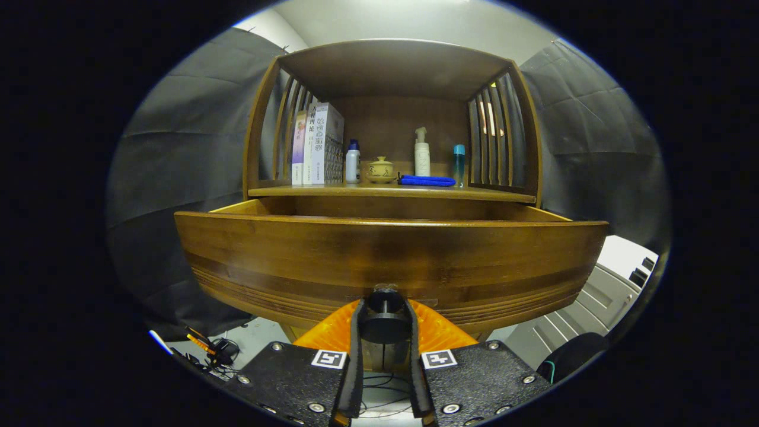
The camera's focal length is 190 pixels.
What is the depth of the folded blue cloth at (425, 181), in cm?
47.2
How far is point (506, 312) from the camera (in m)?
0.15
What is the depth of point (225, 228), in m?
0.14
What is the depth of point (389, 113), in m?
0.56
